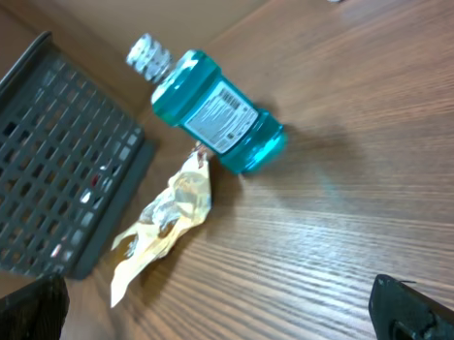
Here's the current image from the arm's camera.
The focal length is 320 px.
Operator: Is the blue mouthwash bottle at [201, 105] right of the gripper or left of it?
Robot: left
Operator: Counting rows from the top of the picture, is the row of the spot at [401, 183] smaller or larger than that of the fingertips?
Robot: smaller
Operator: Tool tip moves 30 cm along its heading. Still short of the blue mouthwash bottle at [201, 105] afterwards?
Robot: no
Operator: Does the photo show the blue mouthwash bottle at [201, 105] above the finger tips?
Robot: yes
